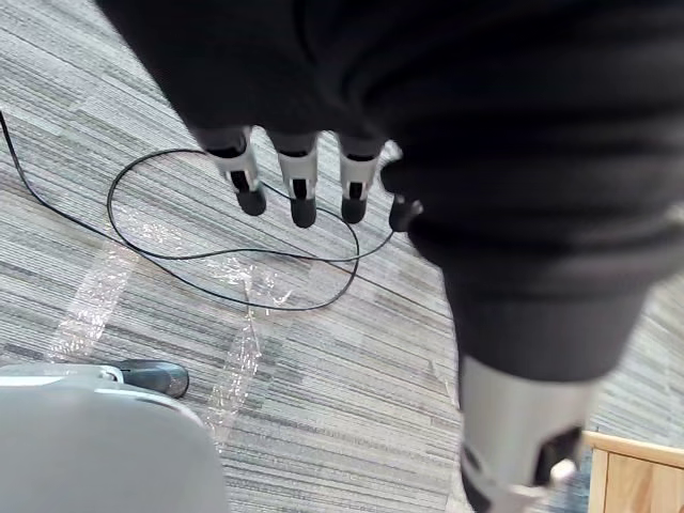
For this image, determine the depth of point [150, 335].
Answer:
518 mm
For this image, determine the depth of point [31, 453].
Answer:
204 mm
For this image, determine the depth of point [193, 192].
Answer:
576 mm
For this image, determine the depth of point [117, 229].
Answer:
519 mm
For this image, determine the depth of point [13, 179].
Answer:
474 mm
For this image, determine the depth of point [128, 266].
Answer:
519 mm
